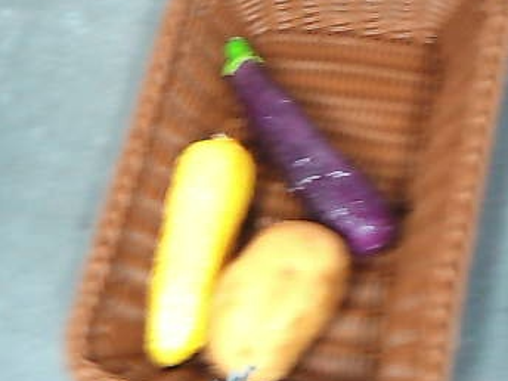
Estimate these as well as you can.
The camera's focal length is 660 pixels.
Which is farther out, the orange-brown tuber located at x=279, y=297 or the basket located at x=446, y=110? The basket.
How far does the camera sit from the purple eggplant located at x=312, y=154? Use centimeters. About 36.3 cm.
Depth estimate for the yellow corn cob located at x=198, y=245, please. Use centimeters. About 36.2 cm.
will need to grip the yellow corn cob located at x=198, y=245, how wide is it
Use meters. About 0.040 m.
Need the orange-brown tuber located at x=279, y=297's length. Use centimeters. About 9.4 cm.
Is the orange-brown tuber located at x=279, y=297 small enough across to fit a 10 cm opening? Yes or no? Yes.
